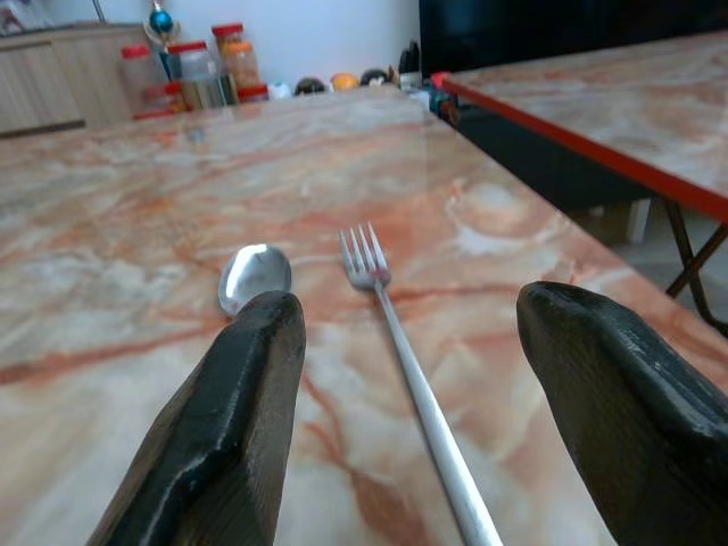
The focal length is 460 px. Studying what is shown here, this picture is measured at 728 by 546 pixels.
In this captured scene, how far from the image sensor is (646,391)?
0.06m

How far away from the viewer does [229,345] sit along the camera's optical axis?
0.243 feet

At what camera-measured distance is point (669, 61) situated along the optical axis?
758 mm

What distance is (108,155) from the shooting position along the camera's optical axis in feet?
2.13

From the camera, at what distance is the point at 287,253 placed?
0.31 metres

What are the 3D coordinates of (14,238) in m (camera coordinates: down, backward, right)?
(-0.025, -0.403, -0.314)

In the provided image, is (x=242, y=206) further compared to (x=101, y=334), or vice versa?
(x=242, y=206)

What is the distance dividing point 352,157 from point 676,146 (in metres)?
0.31

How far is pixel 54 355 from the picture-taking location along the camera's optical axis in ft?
0.79

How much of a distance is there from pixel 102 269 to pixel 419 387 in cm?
25.8

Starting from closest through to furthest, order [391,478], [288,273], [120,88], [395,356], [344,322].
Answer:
[391,478] → [395,356] → [344,322] → [288,273] → [120,88]

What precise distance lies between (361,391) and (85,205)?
0.41 metres

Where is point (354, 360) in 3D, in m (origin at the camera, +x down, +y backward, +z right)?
(0.043, -0.208, -0.004)

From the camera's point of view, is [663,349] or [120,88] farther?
[120,88]

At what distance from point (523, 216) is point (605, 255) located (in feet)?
0.23

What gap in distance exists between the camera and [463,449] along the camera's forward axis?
0.523 ft

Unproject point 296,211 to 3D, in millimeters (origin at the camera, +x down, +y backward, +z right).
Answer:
(-46, -375, -56)

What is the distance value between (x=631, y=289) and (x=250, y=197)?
0.32m

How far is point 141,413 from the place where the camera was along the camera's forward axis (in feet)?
0.64

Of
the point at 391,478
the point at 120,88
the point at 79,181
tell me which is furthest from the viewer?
the point at 120,88

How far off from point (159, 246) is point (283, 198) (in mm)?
113

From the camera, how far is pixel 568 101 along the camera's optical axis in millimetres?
596

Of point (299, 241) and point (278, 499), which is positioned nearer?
point (278, 499)
